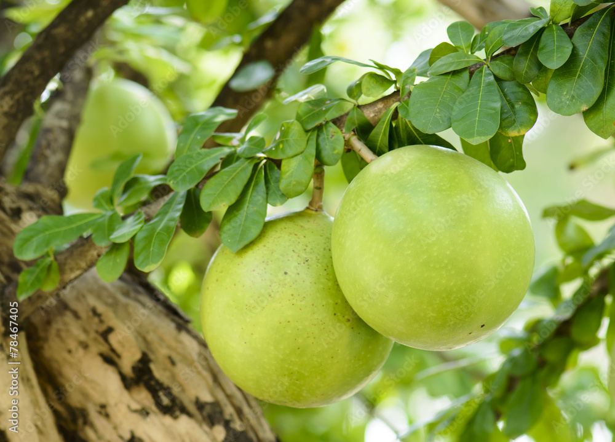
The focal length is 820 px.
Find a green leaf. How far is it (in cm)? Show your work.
Location: (582, 68)
Edges: (563, 114), (607, 8)
Apparent span = √((607 - 563)² + (114 - 8)²) = 115 px
Real span ≈ 8.4 cm
Depth = focal length · real span / apparent span = 820 · 8.4 / 115 = 59.9 cm
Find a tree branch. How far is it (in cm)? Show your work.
Location: (60, 126)
Edges: (43, 185), (88, 42)
Apparent span = √((88 - 43)² + (185 - 42)²) = 150 px
Real span ≈ 19.6 cm
Depth = focal length · real span / apparent span = 820 · 19.6 / 150 = 107.1 cm
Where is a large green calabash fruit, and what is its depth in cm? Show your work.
Location: (433, 247)
Edges: (363, 169), (501, 324)
Apparent span = √((501 - 363)² + (324 - 169)²) = 208 px
Real span ≈ 15.2 cm
Depth = focal length · real span / apparent span = 820 · 15.2 / 208 = 59.9 cm
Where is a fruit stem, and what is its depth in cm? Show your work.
Location: (317, 187)
Edges: (315, 211), (317, 160)
Apparent span = √((317 - 315)² + (211 - 160)²) = 51 px
Real span ≈ 4.6 cm
Depth = focal length · real span / apparent span = 820 · 4.6 / 51 = 74.0 cm
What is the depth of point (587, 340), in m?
0.924
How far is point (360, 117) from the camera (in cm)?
70.2
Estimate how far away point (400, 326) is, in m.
0.615
